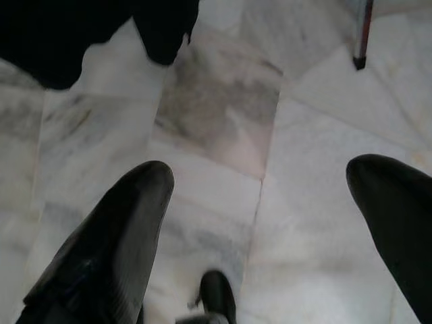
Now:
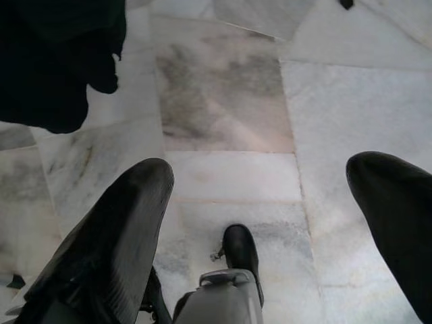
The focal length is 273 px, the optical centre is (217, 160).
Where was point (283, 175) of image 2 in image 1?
[244, 197]
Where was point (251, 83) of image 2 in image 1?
[247, 105]
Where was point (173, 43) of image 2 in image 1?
[193, 46]
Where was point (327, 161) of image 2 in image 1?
[288, 199]
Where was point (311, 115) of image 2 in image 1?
[289, 152]
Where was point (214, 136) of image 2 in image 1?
[197, 140]
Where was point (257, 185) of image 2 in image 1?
[218, 197]
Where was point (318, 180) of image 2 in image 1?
[273, 213]
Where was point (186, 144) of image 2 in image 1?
[170, 138]
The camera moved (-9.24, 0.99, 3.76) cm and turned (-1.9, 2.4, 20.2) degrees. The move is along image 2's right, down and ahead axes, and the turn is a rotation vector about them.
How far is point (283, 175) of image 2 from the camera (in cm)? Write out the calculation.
In image 1: (244, 197)
Lens distortion: small
Without the rotation = (244, 197) rotated by (1.9, -2.4, -20.2) degrees = (242, 178)
Disparity in x = 242 - 283 = -41 px
Pixels from centre = 242 - 217 = 25 px
Depth = (focal length · move right - pixels from centre · move ahead) / disparity = (273 · (-9.24) - 25 · 3.76) / (-41) = (-2522.52 - 94) / (-41) = -2616.52 / (-41) = 63.8 cm
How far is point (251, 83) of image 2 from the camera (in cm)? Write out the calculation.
In image 1: (247, 105)
Lens distortion: small
Without the rotation = (247, 105) rotated by (1.9, -2.4, -20.2) degrees = (213, 91)
Disparity in x = 213 - 251 = -38 px
Pixels from centre = 213 - 217 = -4 px
Depth = (focal length · move right - pixels from centre · move ahead) / disparity = (273 · (-9.24) - (-4) · 3.76) / (-38) = (-2522.52 - (-15.04)) / (-38) = -2507.48 / (-38) = 66.0 cm
